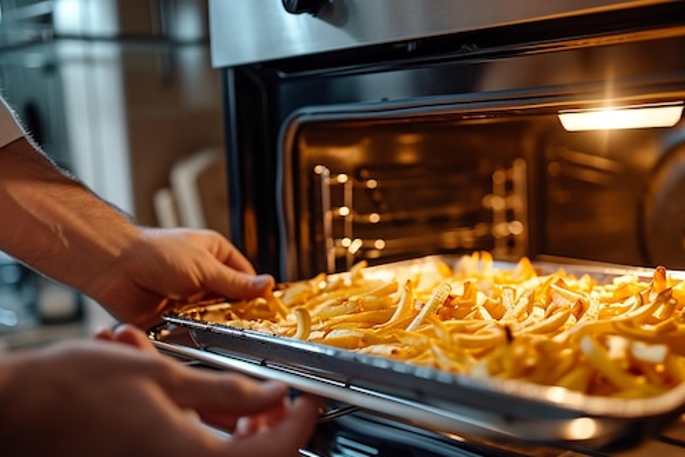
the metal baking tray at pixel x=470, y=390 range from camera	79 cm.
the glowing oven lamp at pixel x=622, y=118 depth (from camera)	101 cm.
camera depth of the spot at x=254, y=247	124 cm.
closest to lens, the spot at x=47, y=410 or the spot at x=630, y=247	The spot at x=47, y=410.
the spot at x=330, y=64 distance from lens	114 cm.
